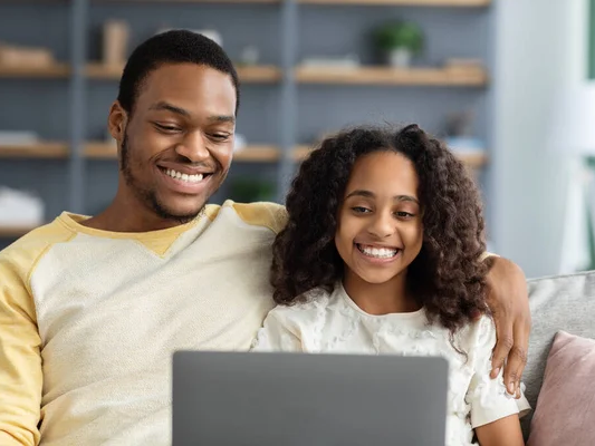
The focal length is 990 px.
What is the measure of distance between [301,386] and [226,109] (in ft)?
2.46

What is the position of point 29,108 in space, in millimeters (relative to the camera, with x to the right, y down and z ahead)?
(-1451, -620, 5355)

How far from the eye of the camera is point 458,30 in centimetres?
541

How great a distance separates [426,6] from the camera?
536cm

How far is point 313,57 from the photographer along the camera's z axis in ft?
17.7

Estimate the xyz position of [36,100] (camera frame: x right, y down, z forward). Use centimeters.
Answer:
(-141, -66, 535)

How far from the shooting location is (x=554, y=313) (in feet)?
5.99

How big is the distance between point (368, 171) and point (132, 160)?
437 mm

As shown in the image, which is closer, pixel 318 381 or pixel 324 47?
pixel 318 381

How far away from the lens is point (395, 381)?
1173 mm

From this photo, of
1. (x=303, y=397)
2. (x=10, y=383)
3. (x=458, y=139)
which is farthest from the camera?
(x=458, y=139)

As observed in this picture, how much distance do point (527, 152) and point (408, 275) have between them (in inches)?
155

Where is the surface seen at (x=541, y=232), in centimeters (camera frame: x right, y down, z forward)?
(139, 5, 564)

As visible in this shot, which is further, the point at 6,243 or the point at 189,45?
the point at 6,243

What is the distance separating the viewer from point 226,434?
1181 mm

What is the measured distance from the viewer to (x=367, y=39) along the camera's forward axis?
17.7ft

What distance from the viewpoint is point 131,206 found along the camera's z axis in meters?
1.84

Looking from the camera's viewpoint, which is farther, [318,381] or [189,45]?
[189,45]

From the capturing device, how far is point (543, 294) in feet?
6.09

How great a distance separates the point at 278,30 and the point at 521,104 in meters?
1.43

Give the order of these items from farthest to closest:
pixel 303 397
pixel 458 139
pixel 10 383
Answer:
pixel 458 139
pixel 10 383
pixel 303 397

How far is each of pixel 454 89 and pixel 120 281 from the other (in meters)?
3.97

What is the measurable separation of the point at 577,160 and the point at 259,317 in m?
3.88
